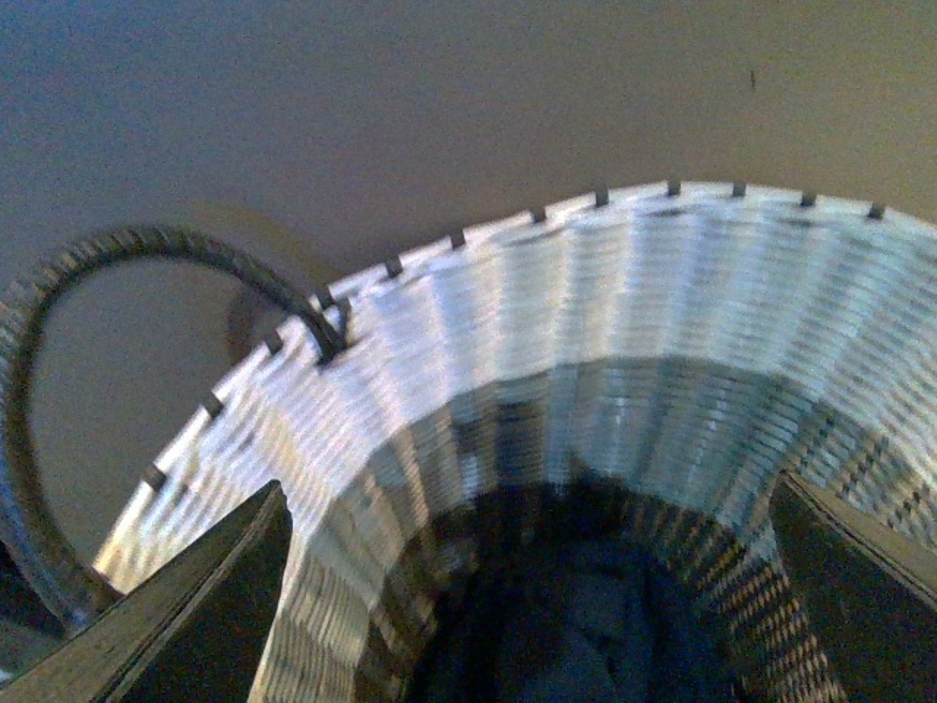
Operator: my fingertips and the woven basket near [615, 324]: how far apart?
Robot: 0.263 metres
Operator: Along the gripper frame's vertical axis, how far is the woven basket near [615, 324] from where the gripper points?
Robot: 0.086 metres down
